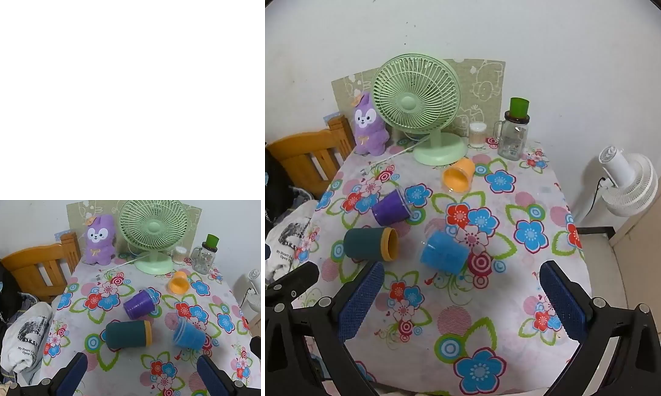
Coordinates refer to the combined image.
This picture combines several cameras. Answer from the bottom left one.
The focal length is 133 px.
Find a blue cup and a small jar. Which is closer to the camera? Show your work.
Blue cup: pixel (188, 335), depth: about 30.3 cm
Small jar: pixel (180, 254), depth: about 53.9 cm
Compare the depths: 30.3 < 53.9
Closer to the camera: blue cup
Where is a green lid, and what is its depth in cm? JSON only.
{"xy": [212, 241], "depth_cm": 42.8}
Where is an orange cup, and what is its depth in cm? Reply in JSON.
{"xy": [179, 283], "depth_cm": 46.8}
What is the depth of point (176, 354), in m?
0.34
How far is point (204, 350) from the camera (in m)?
0.35
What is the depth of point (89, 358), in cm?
31.6
